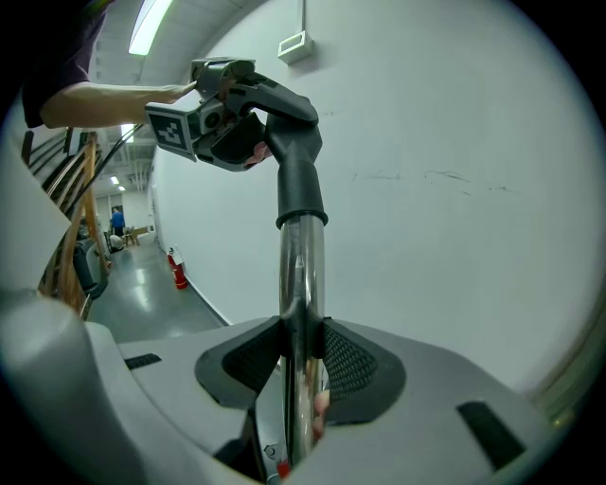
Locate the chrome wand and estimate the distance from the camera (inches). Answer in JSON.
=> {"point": [302, 285], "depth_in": 3.8}
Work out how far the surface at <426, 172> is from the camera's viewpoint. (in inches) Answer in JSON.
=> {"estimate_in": 7.6}
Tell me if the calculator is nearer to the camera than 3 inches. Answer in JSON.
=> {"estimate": null}
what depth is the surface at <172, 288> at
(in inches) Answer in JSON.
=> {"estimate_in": 38.8}
